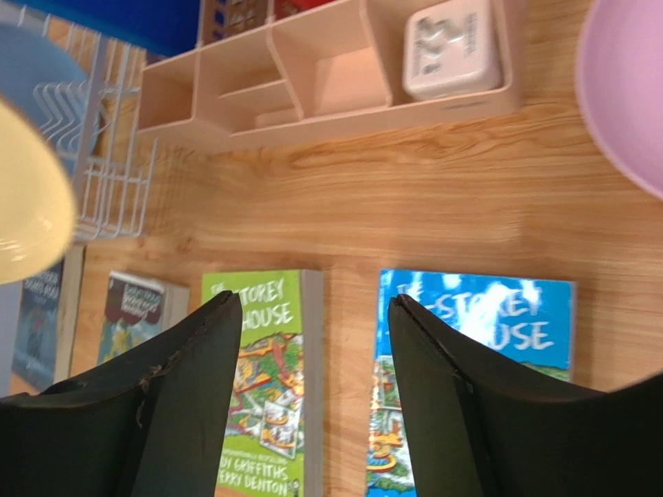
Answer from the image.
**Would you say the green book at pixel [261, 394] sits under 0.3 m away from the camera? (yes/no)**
no

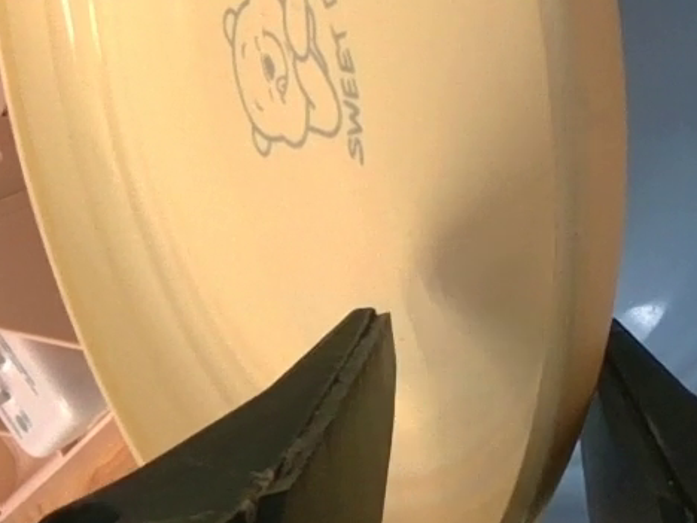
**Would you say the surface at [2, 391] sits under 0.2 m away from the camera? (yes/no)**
no

